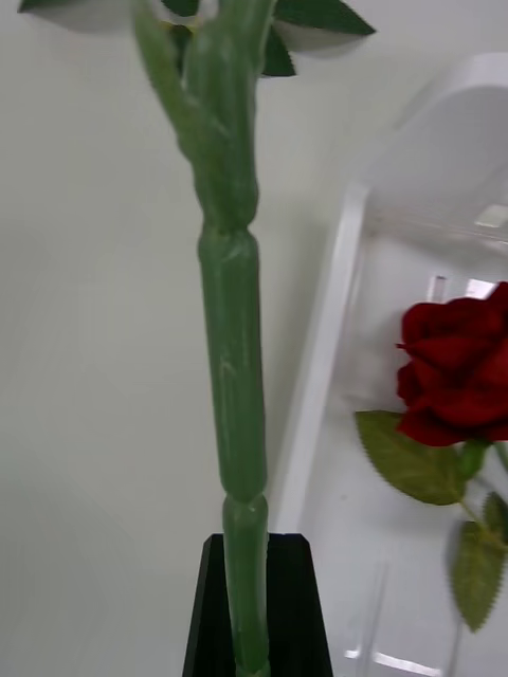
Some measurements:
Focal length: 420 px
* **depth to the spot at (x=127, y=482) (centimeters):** 27.3
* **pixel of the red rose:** (x=454, y=370)
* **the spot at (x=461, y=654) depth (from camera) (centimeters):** 23.8
